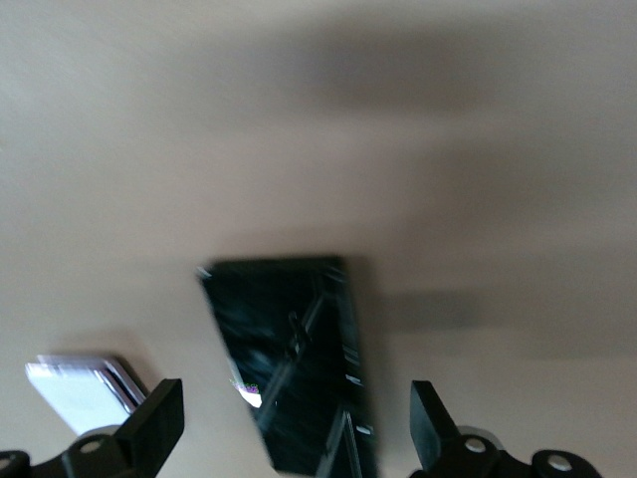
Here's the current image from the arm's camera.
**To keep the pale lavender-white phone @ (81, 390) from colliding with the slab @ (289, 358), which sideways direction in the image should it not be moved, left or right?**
right

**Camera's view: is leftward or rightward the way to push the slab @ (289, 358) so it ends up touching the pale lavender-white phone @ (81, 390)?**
leftward

